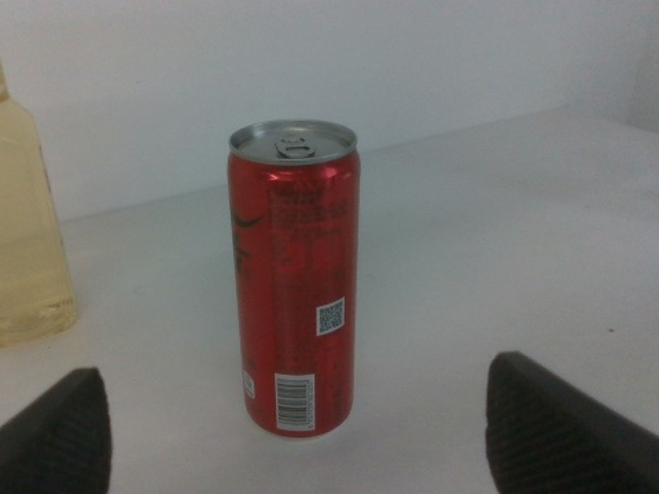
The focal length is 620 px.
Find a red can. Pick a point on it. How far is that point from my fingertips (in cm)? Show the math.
Where the fingertips would meet: pixel (301, 408), depth: about 11.9 cm
Red can: pixel (295, 163), depth: about 23.7 cm
Forward = object depth - fingertip depth = 23.7 - 11.9 = 11.8 cm
Right of the fingertips: about 0.2 cm
Down from the fingertips: about -6.3 cm
Straight-line distance = sqrt(forward^2 + right^2 + down^2) = sqrt(11.8^2 + 0.2^2 + (-6.3)^2) = 13.4 cm
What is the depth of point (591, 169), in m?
0.654
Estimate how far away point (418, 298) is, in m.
0.440
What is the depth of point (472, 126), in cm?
75.9
